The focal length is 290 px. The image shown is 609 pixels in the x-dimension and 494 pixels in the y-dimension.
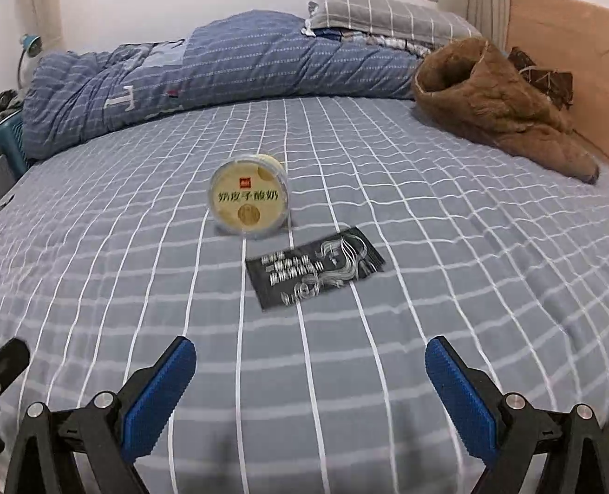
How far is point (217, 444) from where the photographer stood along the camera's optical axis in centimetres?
14.2

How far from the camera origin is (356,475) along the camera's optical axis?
13.0 centimetres

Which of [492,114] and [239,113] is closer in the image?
[492,114]

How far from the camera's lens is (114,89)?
68.1cm

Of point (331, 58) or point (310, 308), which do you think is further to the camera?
point (331, 58)

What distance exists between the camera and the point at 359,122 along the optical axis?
0.595 meters

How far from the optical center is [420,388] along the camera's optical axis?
17.0 centimetres

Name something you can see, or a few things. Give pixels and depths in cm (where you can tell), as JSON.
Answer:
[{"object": "grey checked bedsheet", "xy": [469, 247], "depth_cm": 27.4}, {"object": "rumpled blue quilt", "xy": [213, 71], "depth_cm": 68.9}, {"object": "round yellow yogurt tub", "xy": [251, 203], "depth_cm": 27.6}, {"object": "brown fleece garment", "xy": [497, 99], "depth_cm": 42.9}, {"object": "flat black sachet", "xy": [314, 273], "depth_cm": 25.3}, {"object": "grey checked pillow", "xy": [381, 13]}]

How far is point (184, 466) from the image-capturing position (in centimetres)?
13.0

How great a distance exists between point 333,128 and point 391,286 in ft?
1.426

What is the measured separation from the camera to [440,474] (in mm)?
127

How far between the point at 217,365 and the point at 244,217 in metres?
0.151

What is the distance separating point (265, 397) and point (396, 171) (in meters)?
0.352

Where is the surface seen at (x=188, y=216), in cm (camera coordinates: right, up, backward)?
(-14.4, 3.9, -33.5)

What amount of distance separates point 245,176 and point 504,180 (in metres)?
0.396

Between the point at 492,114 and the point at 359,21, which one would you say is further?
the point at 359,21

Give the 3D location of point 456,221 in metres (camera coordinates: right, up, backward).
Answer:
(0.181, 0.032, -0.307)

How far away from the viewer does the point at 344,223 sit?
1.003 feet
